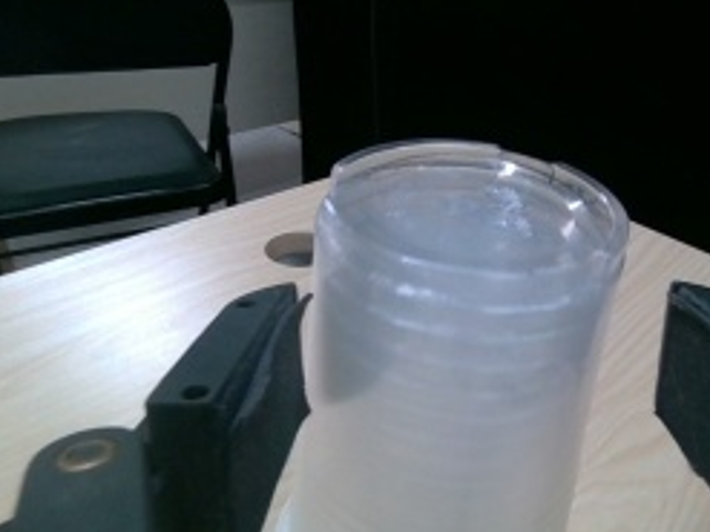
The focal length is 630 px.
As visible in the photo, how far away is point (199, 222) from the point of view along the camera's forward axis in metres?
0.479

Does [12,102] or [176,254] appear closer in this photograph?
[176,254]

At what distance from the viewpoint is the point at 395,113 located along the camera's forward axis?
1484 millimetres

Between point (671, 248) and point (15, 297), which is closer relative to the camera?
point (15, 297)

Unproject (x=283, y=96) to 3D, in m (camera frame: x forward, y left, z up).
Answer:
(1.791, 0.194, 0.473)

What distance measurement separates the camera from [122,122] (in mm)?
1259

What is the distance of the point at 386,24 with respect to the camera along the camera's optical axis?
142.5 centimetres

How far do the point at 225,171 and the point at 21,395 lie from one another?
0.880m

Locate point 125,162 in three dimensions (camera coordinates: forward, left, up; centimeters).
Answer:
(110.8, 38.5, 17.4)

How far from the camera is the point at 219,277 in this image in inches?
16.46

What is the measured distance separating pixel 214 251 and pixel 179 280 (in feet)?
0.130

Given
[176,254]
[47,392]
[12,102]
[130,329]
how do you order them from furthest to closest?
1. [12,102]
2. [176,254]
3. [130,329]
4. [47,392]

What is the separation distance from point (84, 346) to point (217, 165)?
850mm

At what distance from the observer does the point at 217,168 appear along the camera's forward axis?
3.740 feet

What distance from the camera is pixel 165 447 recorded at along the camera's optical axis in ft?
0.230

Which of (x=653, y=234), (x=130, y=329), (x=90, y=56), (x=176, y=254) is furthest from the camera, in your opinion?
(x=90, y=56)

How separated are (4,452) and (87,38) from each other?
0.775 m

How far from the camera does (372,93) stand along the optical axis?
4.983ft

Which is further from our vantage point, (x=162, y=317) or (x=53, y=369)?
(x=162, y=317)

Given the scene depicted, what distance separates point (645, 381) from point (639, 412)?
2.9 centimetres

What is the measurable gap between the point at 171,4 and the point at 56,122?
0.436 m

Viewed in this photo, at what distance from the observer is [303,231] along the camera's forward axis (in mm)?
474

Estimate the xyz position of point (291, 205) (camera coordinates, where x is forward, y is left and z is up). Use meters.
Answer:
(0.510, 0.049, 0.048)
